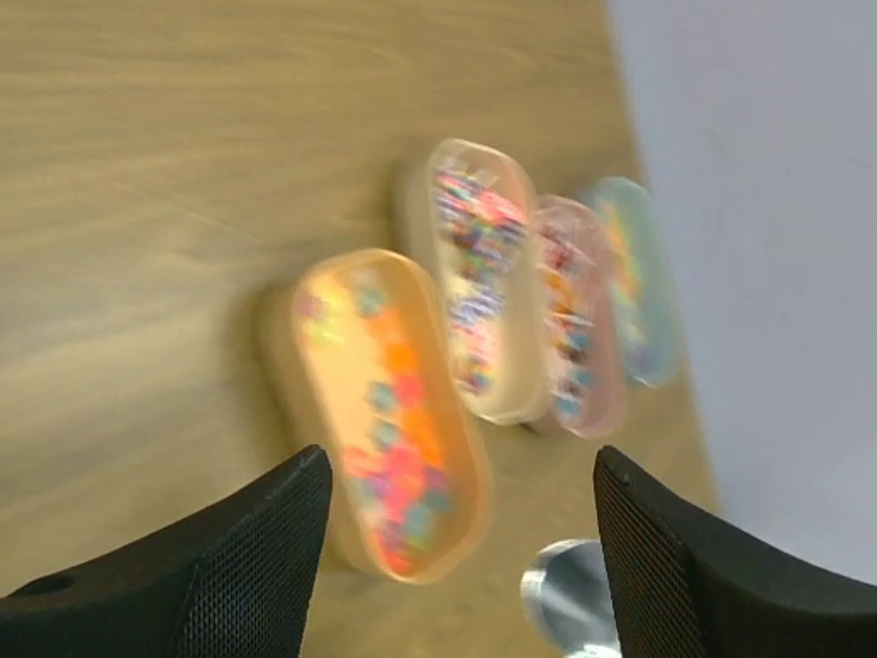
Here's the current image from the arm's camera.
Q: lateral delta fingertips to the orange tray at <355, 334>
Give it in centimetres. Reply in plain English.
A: The left/right displacement of the orange tray at <355, 334> relative to the tool tip is 7.3 cm left.
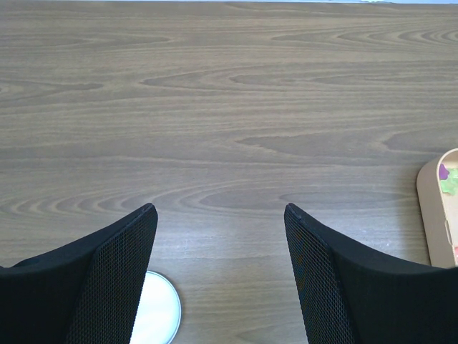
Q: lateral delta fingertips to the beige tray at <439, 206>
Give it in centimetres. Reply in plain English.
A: The left/right displacement of the beige tray at <439, 206> relative to the tool tip is 23.0 cm right.
